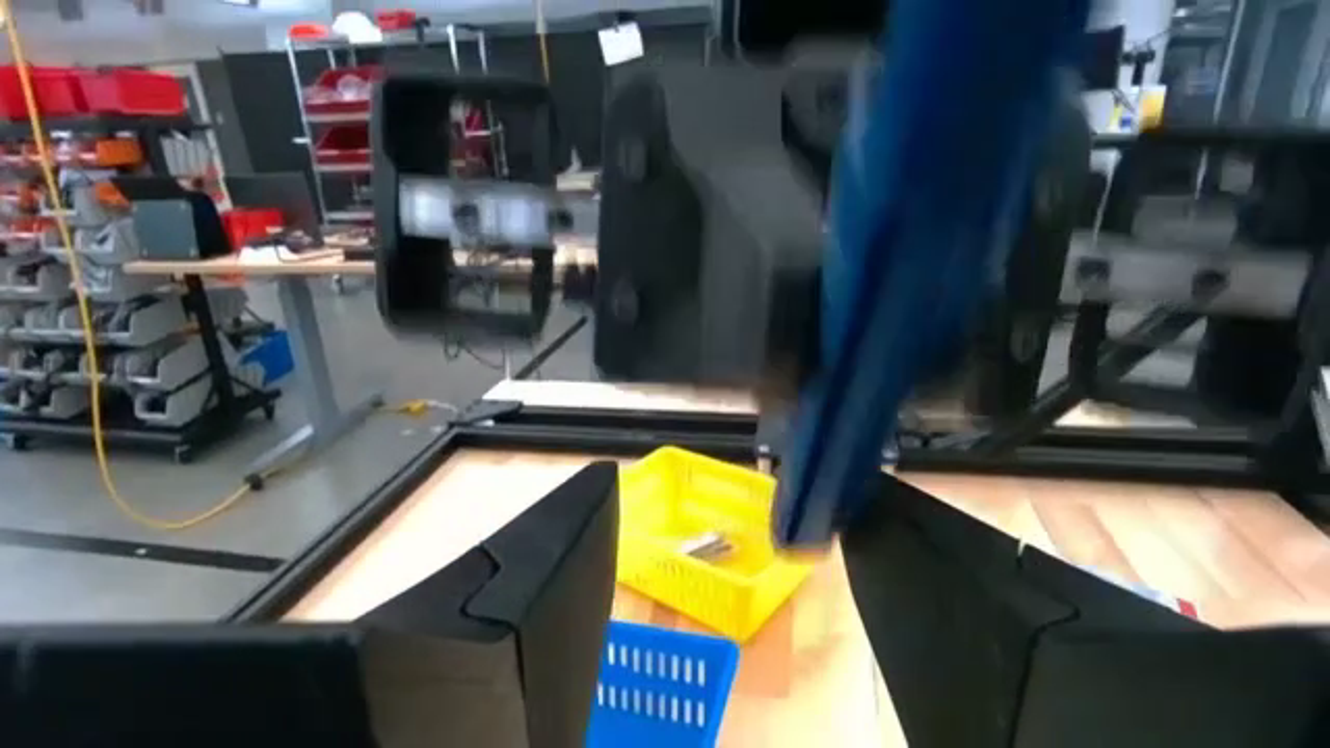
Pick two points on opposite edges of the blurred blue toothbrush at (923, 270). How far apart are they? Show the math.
Actual size ≈ 1.4 cm
Endpoints: (825, 242), (987, 288)
Size in pixels = √((987 − 825)² + (288 − 242)²) = 168 px
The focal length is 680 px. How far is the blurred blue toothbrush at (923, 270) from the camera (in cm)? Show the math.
Depth = focal length × actual size ÷ size in pixels = 680 × 1.4 ÷ 168 = 5.7 cm
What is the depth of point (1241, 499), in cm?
53.6
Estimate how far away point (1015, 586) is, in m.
0.064
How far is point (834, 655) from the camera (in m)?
0.400
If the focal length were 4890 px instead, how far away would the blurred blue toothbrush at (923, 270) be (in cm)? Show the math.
Depth = focal length × actual size ÷ size in pixels = 4890 × 1.4 ÷ 168 = 40.8 cm
